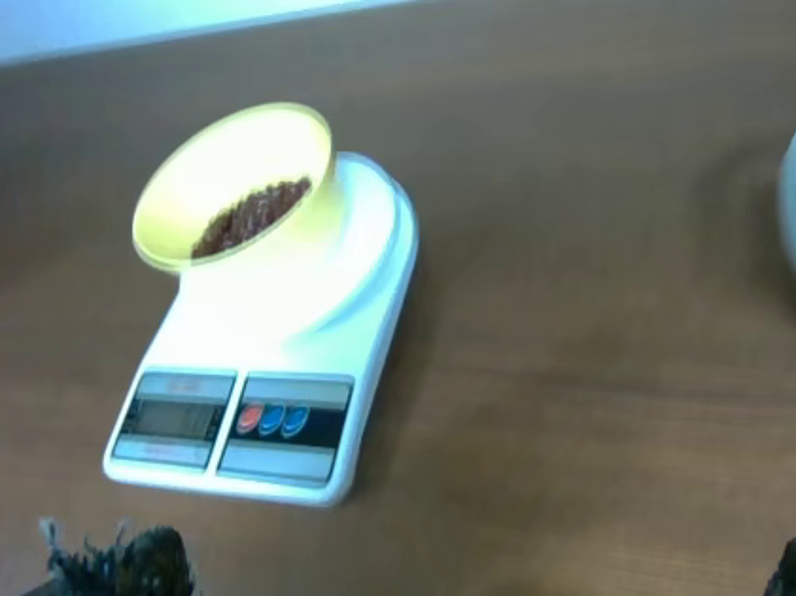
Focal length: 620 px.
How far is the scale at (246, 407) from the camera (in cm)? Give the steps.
Actual size ≈ 21.9 cm
Edges: (241, 496), (293, 106)
Size in pixels = √((293 - 241)² + (496 - 106)²) = 393 px
Distance = focal length × actual size / size in pixels = 620 × 21.9 / 393 = 34.5 cm
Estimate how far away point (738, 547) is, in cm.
25.1
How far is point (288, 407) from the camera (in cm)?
32.2
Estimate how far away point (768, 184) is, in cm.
35.0
